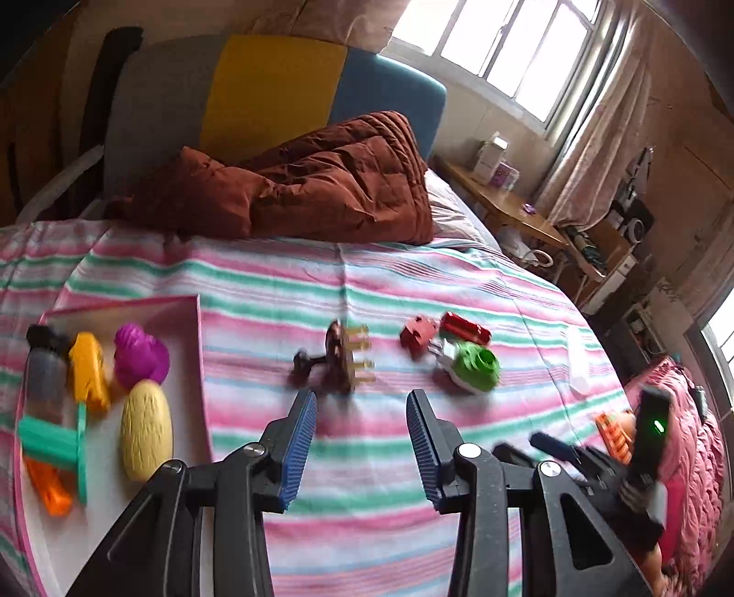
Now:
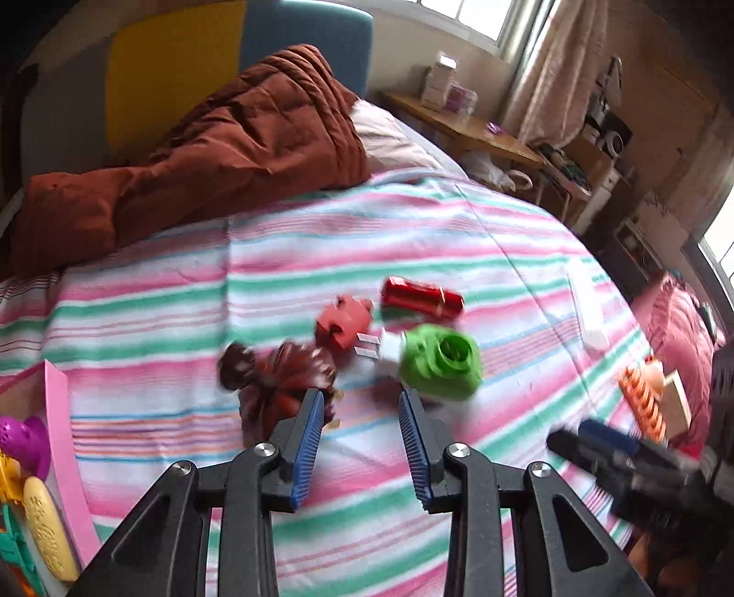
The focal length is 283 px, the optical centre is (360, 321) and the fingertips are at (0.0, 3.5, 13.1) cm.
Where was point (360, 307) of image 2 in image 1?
[430, 325]
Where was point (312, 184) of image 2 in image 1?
[396, 236]
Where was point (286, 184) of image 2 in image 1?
[380, 231]
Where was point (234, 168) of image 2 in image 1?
[353, 210]
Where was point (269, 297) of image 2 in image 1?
[371, 306]
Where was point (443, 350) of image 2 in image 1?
[480, 356]
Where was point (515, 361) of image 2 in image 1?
[519, 383]
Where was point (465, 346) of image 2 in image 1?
[492, 358]
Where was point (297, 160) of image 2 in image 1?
[391, 215]
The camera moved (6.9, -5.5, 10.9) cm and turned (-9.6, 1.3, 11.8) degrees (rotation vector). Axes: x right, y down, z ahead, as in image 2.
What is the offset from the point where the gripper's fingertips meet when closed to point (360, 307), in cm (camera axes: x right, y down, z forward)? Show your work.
In image 1: (430, 325)
Lens distortion: small
With the camera's turn undone = (430, 325) rotated by (9.6, -1.3, -11.8) degrees = (419, 264)
Shift in x = 419 − 360 = 59 px
Pixels from centre = 419 − 360 = 59 px
Depth = (focal length × move right − pixels from centre × move ahead) ÷ shift = (283 × 6.9 − 59 × 10.9) ÷ 59 = (1952.7 − 643.1) ÷ 59 = 1309.6 ÷ 59 = 22.2 cm
Right of the camera = (x − centre x) × depth ÷ focal length = (360 − 360) × 22.2 ÷ 283 = 0.0 cm
Down from the camera = (y − centre y) × depth ÷ focal length = (307 − 321) × 22.2 ÷ 283 = -1.1 cm
Offset = (right, down, depth) − fingertips = (0.0, -1.1, 22.2) − (0.0, 3.5, 13.1) = (0.0, -4.6, 9.1) cm
Between the fingers? no
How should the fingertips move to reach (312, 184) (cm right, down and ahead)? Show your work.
In image 1: (396, 236)
Lens distortion: too large to triangulate
Depth by eye ≈ 29.7 cm
Right of the camera ≈ -5.6 cm
Down from the camera ≈ -15.8 cm
Offset = (right, down, depth) − fingertips = (-5.6, -15.8, 29.7) − (0.0, 3.5, 13.1) = (-5.6, -19.3, 16.6) cm
Between the fingers? no
